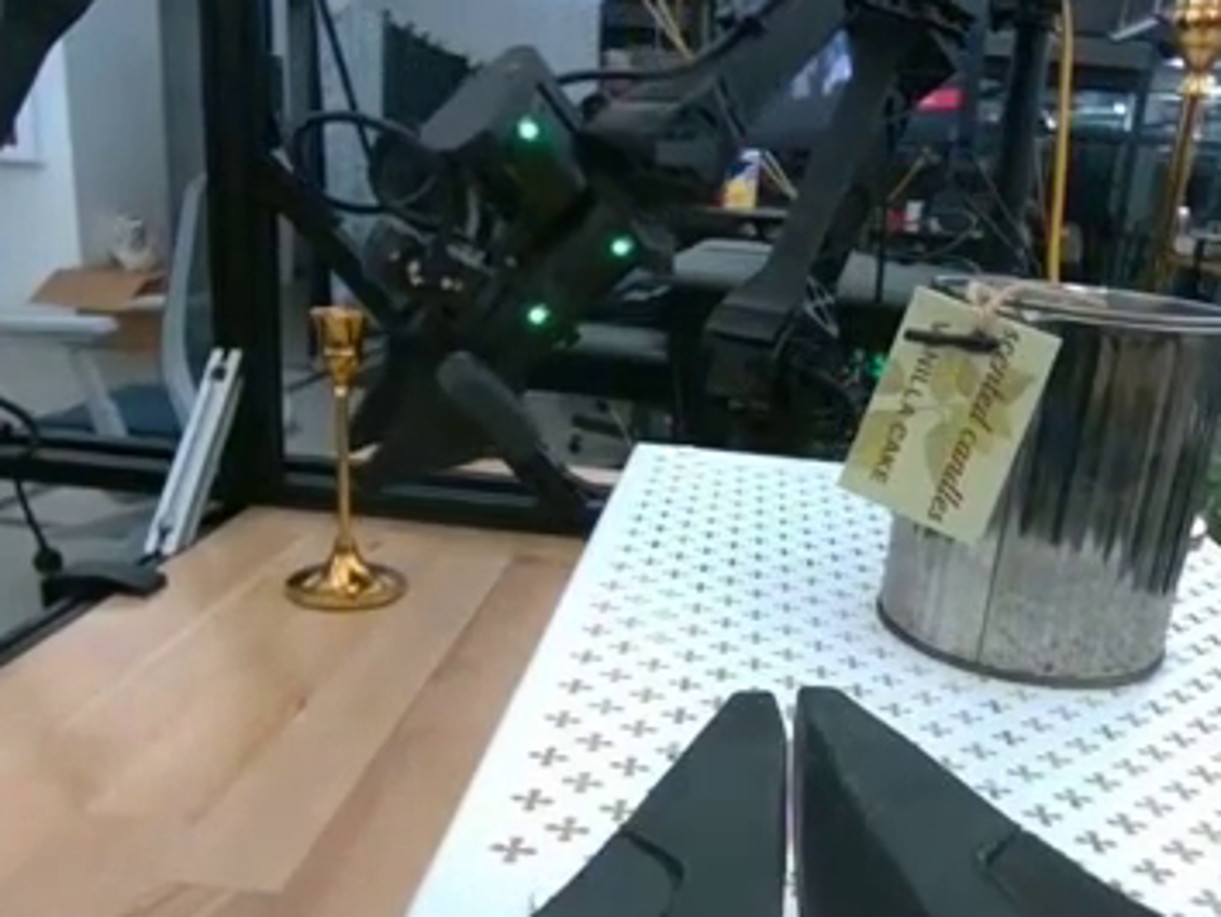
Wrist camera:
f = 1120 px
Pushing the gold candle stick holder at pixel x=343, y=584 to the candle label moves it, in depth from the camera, closer
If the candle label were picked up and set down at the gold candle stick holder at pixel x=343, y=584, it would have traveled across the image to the left.
